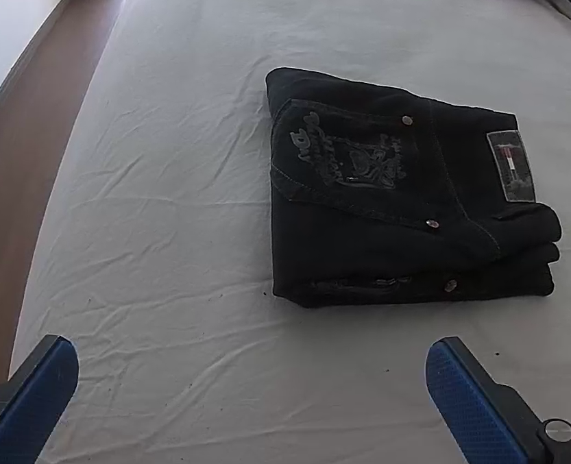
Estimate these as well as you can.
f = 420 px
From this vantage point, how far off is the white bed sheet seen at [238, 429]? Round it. 30 cm
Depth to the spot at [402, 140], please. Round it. 45 cm
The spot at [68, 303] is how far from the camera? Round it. 35 cm
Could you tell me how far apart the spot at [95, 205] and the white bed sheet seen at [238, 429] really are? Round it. 26 cm
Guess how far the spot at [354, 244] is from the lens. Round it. 35 cm
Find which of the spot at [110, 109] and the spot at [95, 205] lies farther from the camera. the spot at [110, 109]
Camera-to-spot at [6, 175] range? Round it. 130 cm
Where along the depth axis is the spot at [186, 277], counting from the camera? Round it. 37 cm
